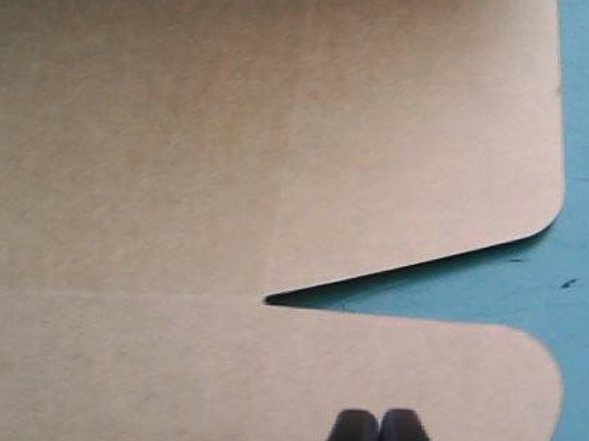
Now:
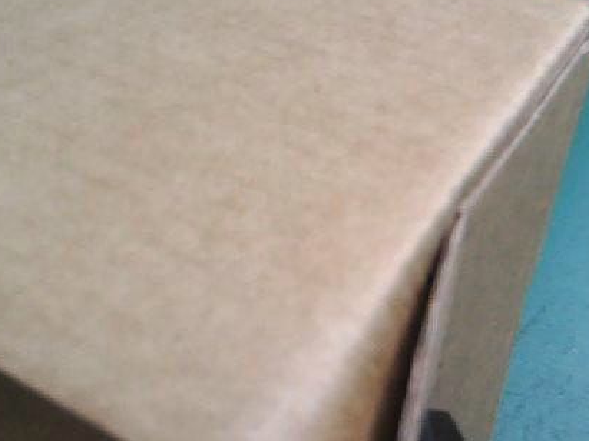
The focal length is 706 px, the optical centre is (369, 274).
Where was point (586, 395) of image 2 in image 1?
out of view
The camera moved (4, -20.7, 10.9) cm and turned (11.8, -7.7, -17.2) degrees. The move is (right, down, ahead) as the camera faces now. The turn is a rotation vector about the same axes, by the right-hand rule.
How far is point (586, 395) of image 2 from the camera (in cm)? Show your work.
Match in image 1: out of view, so can't triangulate
Estimated depth ≈ 27.5 cm
